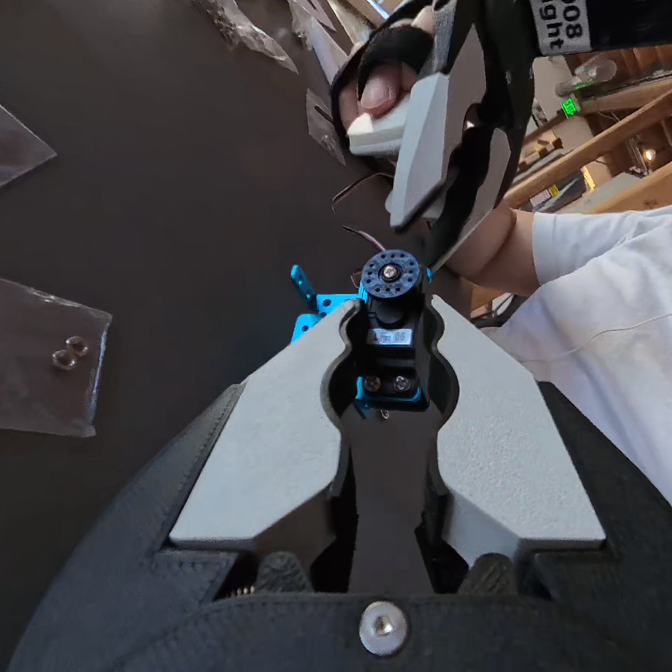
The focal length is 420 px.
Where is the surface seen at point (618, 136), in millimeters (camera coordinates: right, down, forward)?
(2722, -1916, 3638)

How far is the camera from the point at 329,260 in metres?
0.265

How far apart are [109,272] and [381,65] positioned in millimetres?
148

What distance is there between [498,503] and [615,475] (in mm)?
22

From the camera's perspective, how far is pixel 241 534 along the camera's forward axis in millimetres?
67

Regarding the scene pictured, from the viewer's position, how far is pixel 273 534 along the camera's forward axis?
0.067 meters

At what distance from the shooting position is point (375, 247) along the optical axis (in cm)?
33.8

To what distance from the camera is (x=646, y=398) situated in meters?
0.253

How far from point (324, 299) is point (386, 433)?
0.282ft

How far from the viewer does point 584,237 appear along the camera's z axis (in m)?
0.390

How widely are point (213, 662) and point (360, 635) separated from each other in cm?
1.7

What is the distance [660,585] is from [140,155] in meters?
0.207

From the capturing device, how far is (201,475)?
78 millimetres

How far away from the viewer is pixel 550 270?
16.41 inches

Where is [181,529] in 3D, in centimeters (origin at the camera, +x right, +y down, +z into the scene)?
(-2.3, 3.0, 6.9)

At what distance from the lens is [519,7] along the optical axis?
0.207 metres

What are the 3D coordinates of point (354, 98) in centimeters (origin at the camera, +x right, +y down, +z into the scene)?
(1.3, -13.8, 24.4)
